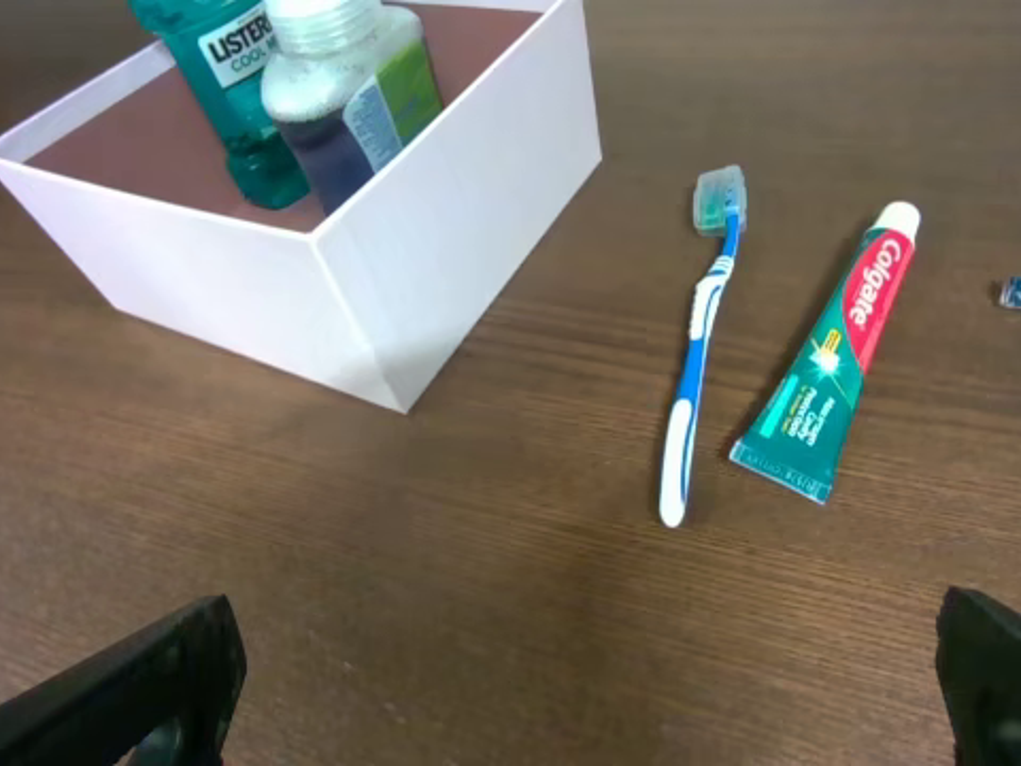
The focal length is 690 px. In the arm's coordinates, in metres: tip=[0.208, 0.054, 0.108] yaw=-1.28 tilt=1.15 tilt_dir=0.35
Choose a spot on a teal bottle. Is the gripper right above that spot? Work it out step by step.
Teal bottle: at (218, 35)
Going straight down, the gripper lands: below the picture
Error right in the picture ≈ -0.174 m
Error up in the picture ≈ 0.298 m
Picture right, in the arm's axes = (cos(yaw), sin(yaw)) = (cos(-1.28), sin(-1.28)) = (0.287, -0.958)
Picture up, in the arm's axes = (-sin(yaw), cos(yaw)) = (0.958, 0.287)
Move = error right × picture right + error up × picture up = -0.174 × (0.287, -0.958) + 0.298 × (0.958, 0.287) = (0.236, 0.252) m
Goal = tip + move = (0.208, 0.054) + (0.236, 0.252) = (0.444, 0.306) m
Length of the move = √(0.236² + 0.252²) = 0.345 m
Lined up (within 0.02 m)? 0.345 ≥ 0.02, so no
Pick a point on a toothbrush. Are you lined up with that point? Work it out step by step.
Toothbrush: at (722, 192)
Going straight down, the gripper lands: below the picture
Error right in the picture ≈ 0.056 m
Error up in the picture ≈ 0.245 m
Picture right, in the arm's axes = (cos(yaw), sin(yaw)) = (cos(-1.28), sin(-1.28)) = (0.287, -0.958)
Picture up, in the arm's axes = (-sin(yaw), cos(yaw)) = (0.958, 0.287)
Move = error right × picture right + error up × picture up = 0.056 × (0.287, -0.958) + 0.245 × (0.958, 0.287) = (0.251, 0.017) m
Goal = tip + move = (0.208, 0.054) + (0.251, 0.017) = (0.459, 0.071) m
Length of the move = √(0.251² + 0.017²) = 0.252 m
Lined up (within 0.02 m)? 0.252 ≥ 0.02, so no
